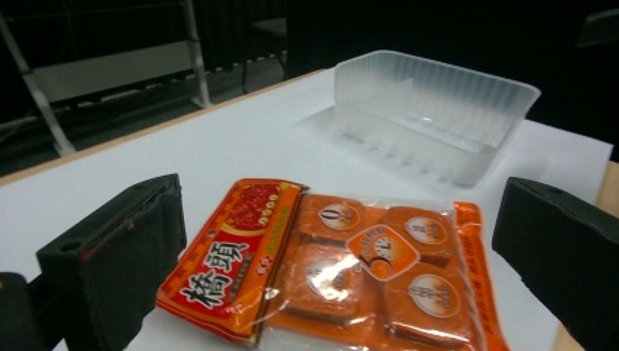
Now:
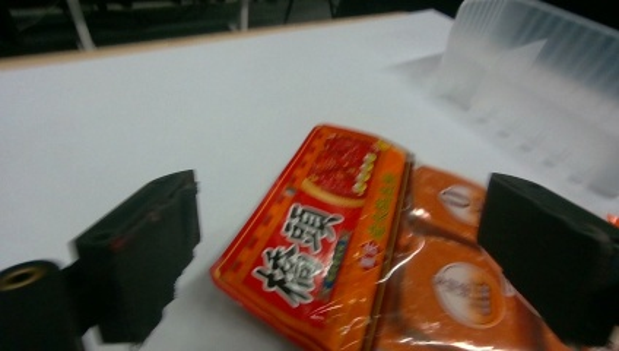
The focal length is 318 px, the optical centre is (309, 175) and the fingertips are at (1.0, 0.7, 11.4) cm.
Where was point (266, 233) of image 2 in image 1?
[192, 265]
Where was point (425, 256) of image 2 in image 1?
[302, 257]
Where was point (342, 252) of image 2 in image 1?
[245, 267]
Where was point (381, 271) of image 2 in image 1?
[270, 274]
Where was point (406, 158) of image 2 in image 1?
[298, 192]
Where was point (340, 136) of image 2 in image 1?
[253, 186]
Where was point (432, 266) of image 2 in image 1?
[306, 263]
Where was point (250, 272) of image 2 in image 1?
[178, 292]
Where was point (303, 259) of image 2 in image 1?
[218, 277]
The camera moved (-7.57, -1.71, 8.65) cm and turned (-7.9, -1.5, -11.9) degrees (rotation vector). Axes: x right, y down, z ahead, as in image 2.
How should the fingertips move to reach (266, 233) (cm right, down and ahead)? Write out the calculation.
In image 1: (192, 265)
Lens distortion: small
Without the rotation = (192, 265) rotated by (7.9, 1.5, 11.9) degrees = (193, 195)
Shift in x = 193 − 266 = -73 px
Pixels from centre = 193 − 309 = -116 px
Depth = (focal length × move right − pixels from centre × move ahead) ÷ shift = (318 × (-7.57) − (-116) × 8.65) ÷ (-73) = (-2407.26 − (-1003.4)) ÷ (-73) = -1403.86 ÷ (-73) = 19.2 cm
Right of the camera = (x − centre x) × depth ÷ focal length = (266 − 309) × 19.2 ÷ 318 = -2.6 cm
Down from the camera = (y − centre y) × depth ÷ focal length = (233 − 175) × 19.2 ÷ 318 = 3.5 cm
From the fingertips = (right, down, depth) − fingertips = (-2.6, 3.5, 19.2) − (1.0, 0.7, 11.4) = (-3.6, 2.8, 7.8) cm
Is that point where the fingertips would close? no
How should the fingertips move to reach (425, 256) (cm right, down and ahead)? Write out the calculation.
In image 1: (302, 257)
Lens distortion: small
Without the rotation = (302, 257) rotated by (7.9, 1.5, 11.9) degrees = (298, 210)
Shift in x = 298 − 425 = -127 px
Pixels from centre = 298 − 309 = -11 px
Depth = (focal length × move right − pixels from centre × move ahead) ÷ shift = (318 × (-7.57) − (-11) × 8.65) ÷ (-127) = (-2407.26 − (-95.15)) ÷ (-127) = -2312.11 ÷ (-127) = 18.2 cm
Right of the camera = (x − centre x) × depth ÷ focal length = (425 − 309) × 18.2 ÷ 318 = 6.6 cm
Down from the camera = (y − centre y) × depth ÷ focal length = (256 − 175) × 18.2 ÷ 318 = 4.6 cm
From the fingertips = (right, down, depth) − fingertips = (6.6, 4.6, 18.2) − (1.0, 0.7, 11.4) = (5.6, 3.9, 6.8) cm
Is that point where the fingertips would close? no
